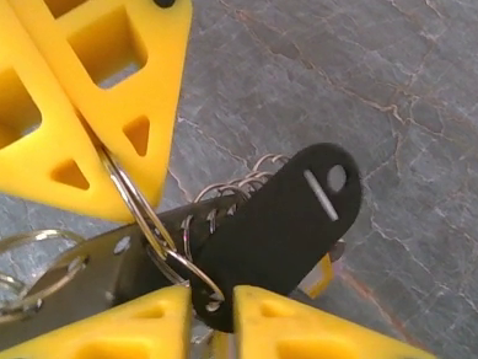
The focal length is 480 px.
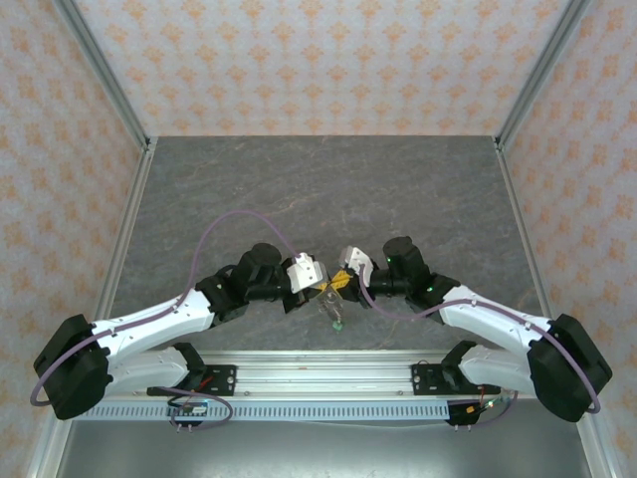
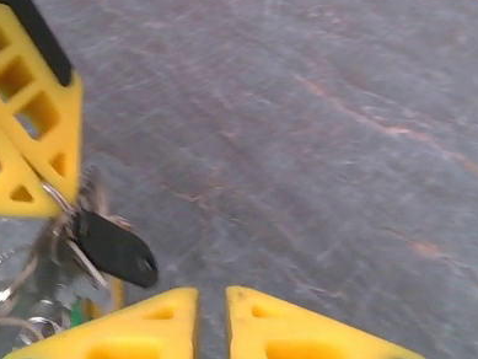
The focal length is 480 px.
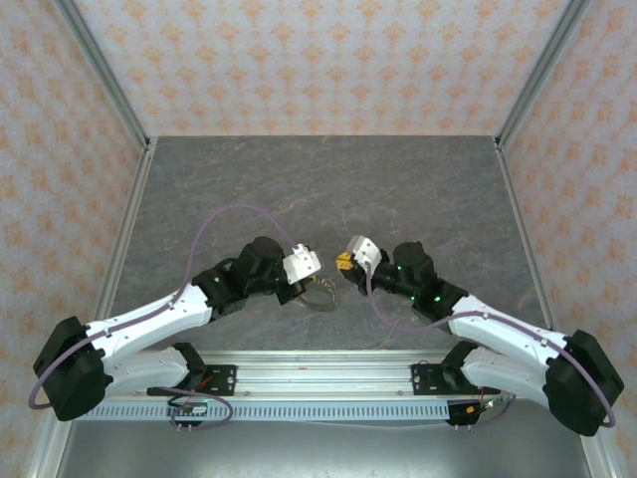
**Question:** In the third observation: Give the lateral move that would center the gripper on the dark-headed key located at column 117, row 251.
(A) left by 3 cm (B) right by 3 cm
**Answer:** (A)

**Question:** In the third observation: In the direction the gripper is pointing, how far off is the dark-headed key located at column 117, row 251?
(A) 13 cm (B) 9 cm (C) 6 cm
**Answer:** (C)

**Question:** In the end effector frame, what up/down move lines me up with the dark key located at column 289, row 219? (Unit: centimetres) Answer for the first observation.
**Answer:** Up by 1 cm.

